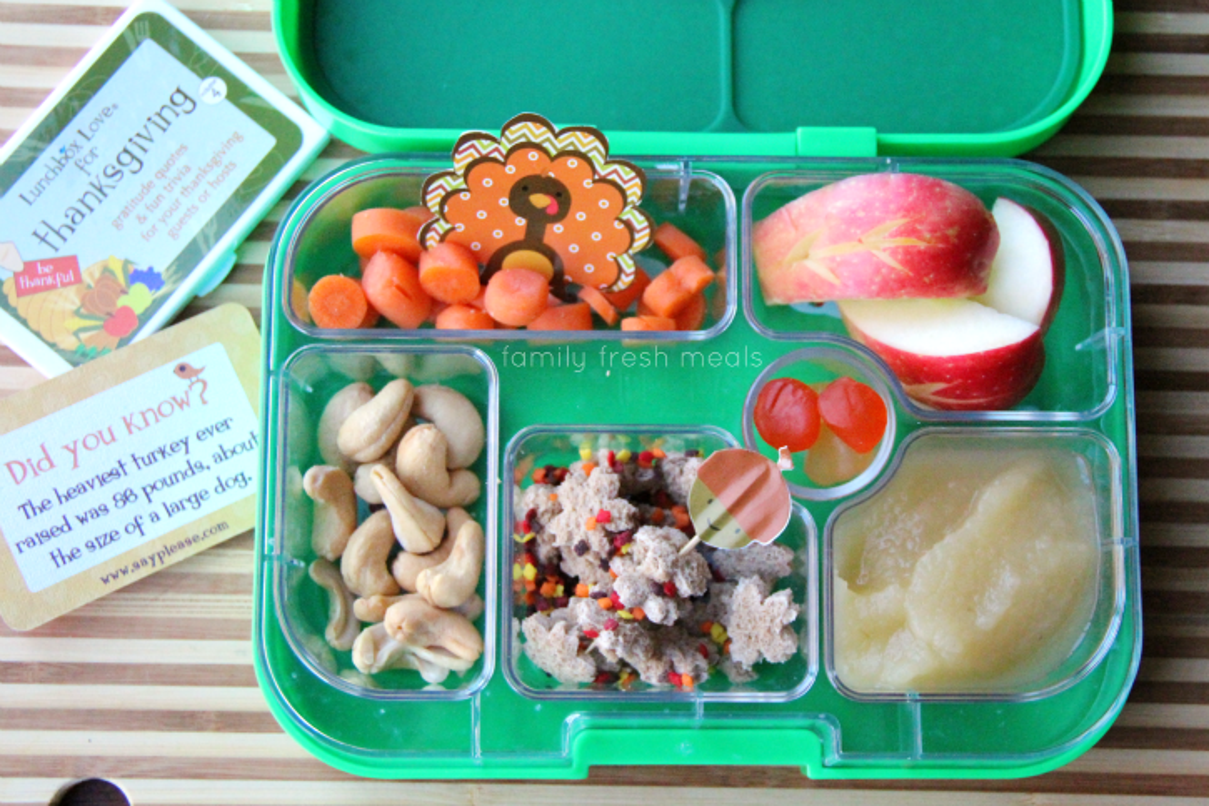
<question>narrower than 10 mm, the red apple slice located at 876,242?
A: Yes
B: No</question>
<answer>B</answer>
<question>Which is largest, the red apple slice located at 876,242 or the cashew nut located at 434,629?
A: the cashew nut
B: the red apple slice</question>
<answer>B</answer>
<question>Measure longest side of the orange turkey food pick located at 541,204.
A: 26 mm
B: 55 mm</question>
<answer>B</answer>
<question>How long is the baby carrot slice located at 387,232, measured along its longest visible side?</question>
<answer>17 mm</answer>
